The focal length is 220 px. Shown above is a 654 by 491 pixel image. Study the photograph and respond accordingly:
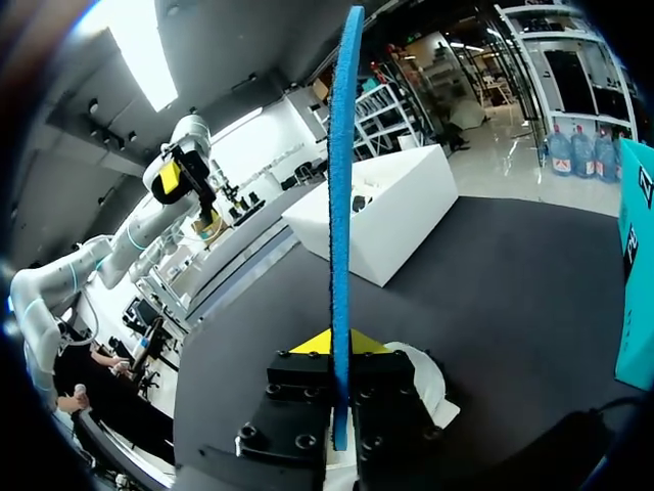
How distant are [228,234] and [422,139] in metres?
3.80

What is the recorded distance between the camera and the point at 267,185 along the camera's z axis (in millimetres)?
3708

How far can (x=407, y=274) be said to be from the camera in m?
0.37

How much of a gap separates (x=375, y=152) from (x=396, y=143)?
1.576 feet

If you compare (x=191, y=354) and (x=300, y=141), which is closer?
(x=191, y=354)

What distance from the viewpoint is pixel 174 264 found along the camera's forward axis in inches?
135.25

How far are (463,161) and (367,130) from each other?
211.0cm

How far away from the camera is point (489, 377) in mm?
164

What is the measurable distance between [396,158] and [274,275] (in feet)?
1.70

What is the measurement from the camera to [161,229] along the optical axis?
42.9 cm

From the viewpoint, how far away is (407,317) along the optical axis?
300 mm

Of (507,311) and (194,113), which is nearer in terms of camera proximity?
(507,311)

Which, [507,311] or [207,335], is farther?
[207,335]

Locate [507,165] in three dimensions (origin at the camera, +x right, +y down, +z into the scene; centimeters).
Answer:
(188.9, -99.1, 177.3)

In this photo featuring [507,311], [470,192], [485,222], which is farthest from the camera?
[470,192]

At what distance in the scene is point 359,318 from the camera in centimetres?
35.0

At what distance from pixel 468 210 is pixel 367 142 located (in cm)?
383.1

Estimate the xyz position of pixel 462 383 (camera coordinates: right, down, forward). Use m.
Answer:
(0.135, 0.147, 0.180)

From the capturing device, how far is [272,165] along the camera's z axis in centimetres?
348.8

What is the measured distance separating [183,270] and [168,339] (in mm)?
1428

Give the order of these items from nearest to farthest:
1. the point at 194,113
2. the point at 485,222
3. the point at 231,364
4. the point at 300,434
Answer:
the point at 300,434
the point at 485,222
the point at 231,364
the point at 194,113

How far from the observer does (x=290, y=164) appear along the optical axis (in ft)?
12.91

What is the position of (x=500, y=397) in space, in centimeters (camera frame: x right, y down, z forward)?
(16.5, 15.2, 13.9)
